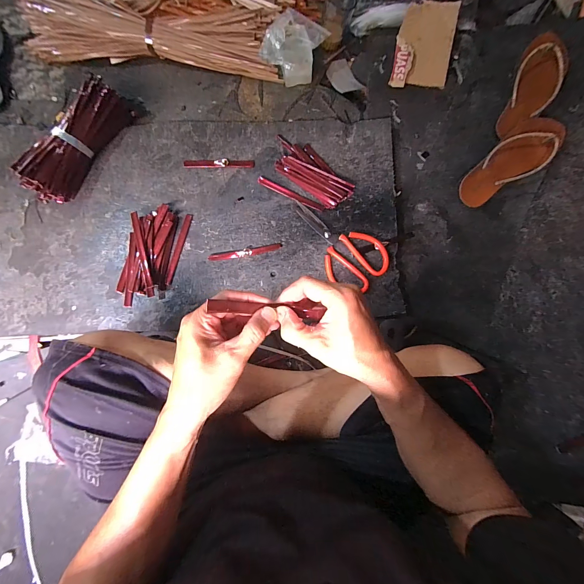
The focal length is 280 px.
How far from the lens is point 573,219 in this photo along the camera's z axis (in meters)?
0.567

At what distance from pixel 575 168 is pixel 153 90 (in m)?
0.924

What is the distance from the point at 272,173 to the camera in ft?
1.880

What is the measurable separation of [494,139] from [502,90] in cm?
11.1

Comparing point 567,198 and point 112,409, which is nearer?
point 112,409

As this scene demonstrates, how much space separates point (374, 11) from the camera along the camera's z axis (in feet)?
1.964

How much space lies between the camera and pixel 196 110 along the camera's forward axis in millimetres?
596

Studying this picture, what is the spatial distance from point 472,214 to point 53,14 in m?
0.962

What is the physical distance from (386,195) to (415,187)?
8.4 cm

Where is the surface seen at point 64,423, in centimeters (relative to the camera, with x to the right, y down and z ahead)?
(-27.6, 16.0, 34.0)

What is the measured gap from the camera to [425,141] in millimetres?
605

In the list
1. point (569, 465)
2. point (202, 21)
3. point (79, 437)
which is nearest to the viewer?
point (79, 437)

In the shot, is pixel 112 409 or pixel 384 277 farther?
pixel 384 277

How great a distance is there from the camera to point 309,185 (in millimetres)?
564

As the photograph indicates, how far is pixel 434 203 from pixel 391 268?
18.1cm

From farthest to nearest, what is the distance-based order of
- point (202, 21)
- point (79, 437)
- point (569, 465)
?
1. point (202, 21)
2. point (569, 465)
3. point (79, 437)

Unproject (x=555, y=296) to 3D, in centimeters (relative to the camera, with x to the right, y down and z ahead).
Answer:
(52.5, 0.9, 56.0)

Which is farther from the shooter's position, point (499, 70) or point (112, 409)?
point (499, 70)

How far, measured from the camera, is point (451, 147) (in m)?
0.601

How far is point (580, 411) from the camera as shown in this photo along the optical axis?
1.800ft

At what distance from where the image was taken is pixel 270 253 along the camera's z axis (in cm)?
56.4

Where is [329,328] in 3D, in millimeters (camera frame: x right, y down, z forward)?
(37, 35, 272)

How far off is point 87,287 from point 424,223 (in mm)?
695
